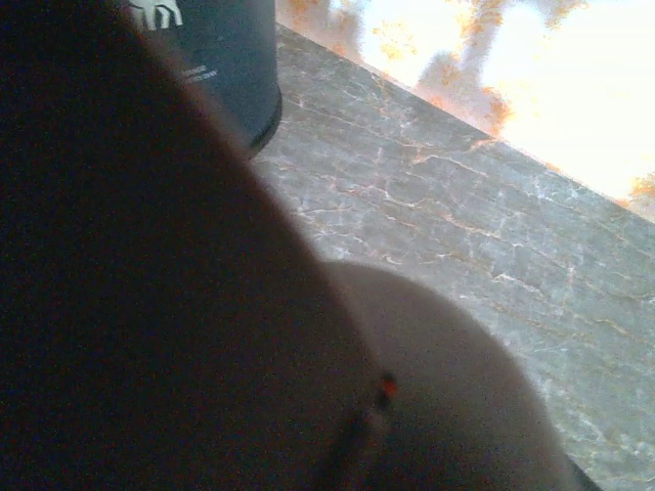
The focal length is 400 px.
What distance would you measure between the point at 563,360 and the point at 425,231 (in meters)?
0.141

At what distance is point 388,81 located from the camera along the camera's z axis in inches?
17.98

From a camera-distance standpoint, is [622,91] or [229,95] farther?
[622,91]

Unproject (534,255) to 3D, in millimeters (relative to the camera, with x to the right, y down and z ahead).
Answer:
(173, 11, 340)

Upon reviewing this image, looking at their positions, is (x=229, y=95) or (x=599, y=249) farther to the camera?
(x=599, y=249)

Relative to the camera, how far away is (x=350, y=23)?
458 mm

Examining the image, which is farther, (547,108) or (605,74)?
(547,108)

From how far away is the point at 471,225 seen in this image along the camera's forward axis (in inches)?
13.82

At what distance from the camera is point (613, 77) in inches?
12.93

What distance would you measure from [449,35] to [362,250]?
0.240 meters

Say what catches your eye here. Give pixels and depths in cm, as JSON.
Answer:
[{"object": "dark blue bin", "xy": [231, 62], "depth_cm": 29.0}]

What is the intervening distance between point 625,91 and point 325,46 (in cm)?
31.6

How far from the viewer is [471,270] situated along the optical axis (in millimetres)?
326

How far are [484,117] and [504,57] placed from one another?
6.4 cm

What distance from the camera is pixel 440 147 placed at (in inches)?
15.88

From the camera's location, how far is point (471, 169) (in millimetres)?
391

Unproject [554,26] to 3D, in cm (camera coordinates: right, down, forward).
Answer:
(18.7, -18.2, 33.3)

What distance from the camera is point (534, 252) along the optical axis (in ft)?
1.122
